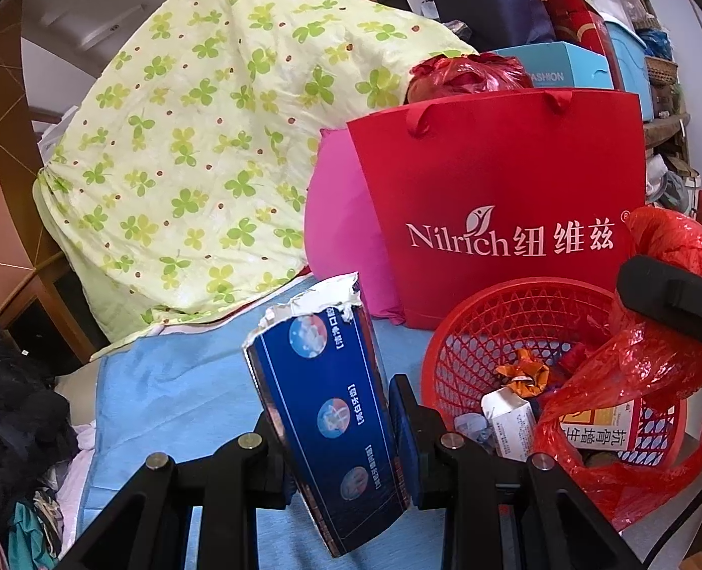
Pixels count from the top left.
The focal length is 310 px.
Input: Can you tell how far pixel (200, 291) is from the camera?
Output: The depth is 87.9 cm.
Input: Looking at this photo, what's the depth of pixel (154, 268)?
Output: 86.4 cm, roughly.
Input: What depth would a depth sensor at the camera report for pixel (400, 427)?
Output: 9.3 cm from the camera.
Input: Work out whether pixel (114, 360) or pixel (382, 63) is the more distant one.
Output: It would be pixel (114, 360).
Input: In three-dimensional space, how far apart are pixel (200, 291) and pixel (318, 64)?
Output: Somewhere around 73.3 cm.
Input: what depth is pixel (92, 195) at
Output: 79.6 cm.
